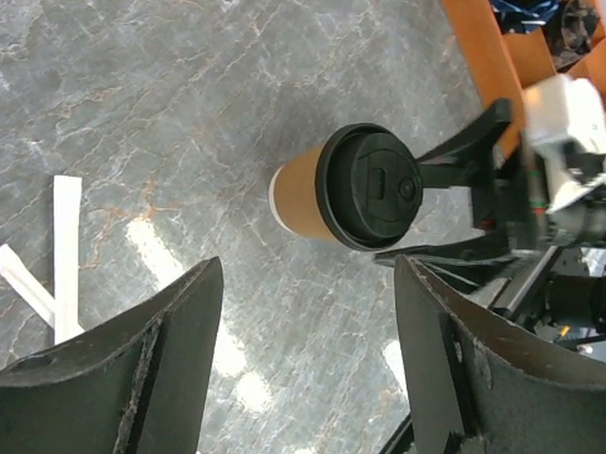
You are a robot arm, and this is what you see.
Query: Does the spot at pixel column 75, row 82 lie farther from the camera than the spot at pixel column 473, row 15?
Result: No
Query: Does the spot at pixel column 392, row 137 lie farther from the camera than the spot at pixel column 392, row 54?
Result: No
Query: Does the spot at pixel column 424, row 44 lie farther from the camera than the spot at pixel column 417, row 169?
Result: Yes
